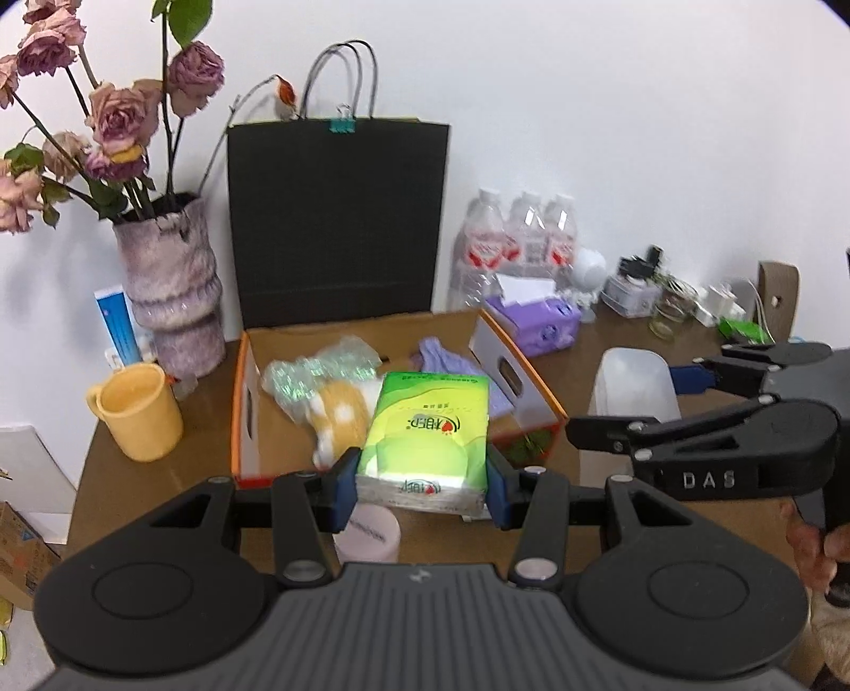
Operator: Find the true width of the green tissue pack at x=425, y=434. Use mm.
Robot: approx. 45 mm
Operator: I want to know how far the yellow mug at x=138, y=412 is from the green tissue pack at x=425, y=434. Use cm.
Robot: approx. 36.3 cm
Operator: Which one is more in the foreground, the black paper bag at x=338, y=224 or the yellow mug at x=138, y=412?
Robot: the yellow mug
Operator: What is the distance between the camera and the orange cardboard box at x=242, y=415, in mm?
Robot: approx. 373 mm
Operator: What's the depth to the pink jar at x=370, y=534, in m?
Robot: approx. 0.297 m
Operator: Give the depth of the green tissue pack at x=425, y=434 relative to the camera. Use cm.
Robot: approx. 14.7 cm
